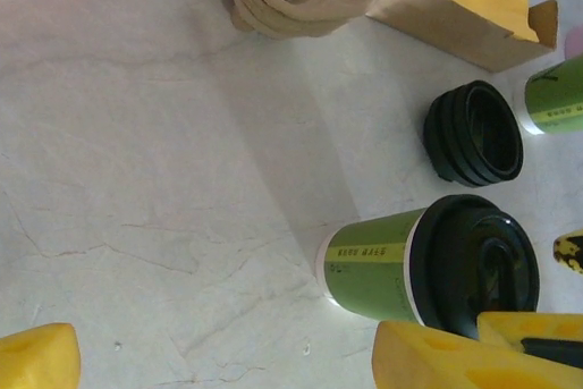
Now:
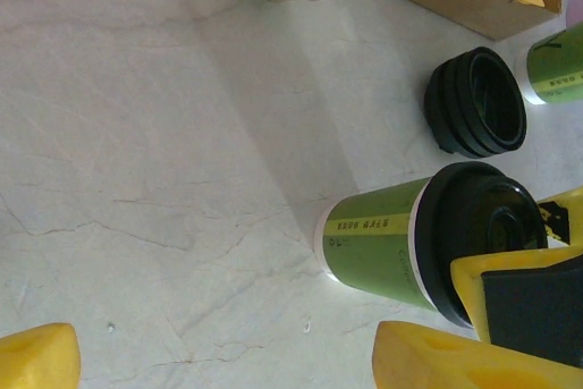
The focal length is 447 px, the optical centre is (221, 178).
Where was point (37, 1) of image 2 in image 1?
[57, 39]
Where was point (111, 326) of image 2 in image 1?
[118, 344]
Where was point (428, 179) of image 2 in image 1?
[423, 210]
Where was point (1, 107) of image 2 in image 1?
[21, 136]
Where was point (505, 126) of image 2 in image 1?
[501, 157]
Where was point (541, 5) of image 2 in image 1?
[536, 40]
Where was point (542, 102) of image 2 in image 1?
[541, 132]
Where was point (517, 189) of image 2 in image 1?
[508, 222]
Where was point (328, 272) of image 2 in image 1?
[328, 297]
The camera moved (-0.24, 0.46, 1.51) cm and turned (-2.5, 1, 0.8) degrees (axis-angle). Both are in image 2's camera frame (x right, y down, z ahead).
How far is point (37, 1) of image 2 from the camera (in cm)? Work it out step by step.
Match in image 1: (57, 39)
Lens distortion: small
Without the rotation = (57, 39) rotated by (2.5, -1, -0.8) degrees = (43, 19)
Shift in y = 19 - 1 = 18 px
Pixels from centre = 19 - 178 = -159 px
Depth = (focal length * move down - pixels from centre * move ahead) / shift = (447 * 0.46 - (-159) * 1.51) / 18 = (205.62 - (-240.09)) / 18 = 445.71 / 18 = 24.8 cm
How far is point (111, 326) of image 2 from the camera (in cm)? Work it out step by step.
Match in image 1: (118, 344)
Lens distortion: small
Without the rotation = (118, 344) rotated by (2.5, -1, -0.8) degrees = (114, 324)
Shift in x = 114 - 111 = 3 px, too small to triangulate
Depth by eye: about 25.2 cm
